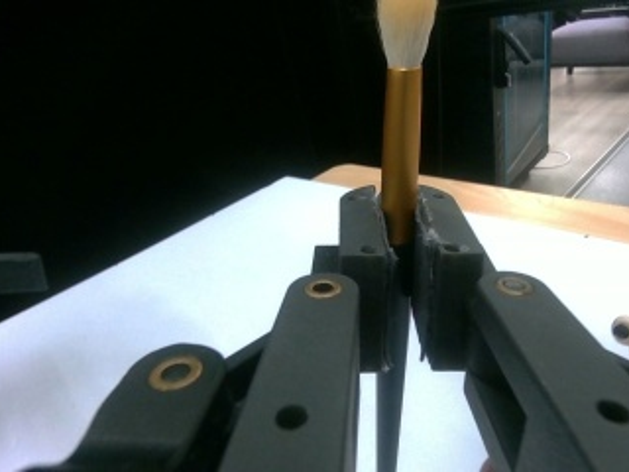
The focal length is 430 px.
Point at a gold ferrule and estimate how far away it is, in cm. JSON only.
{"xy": [401, 103], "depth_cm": 9.9}
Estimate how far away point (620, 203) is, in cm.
165.7
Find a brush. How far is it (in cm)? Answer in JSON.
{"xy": [401, 40], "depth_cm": 9.3}
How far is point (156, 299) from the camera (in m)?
0.394
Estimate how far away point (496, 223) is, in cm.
40.1
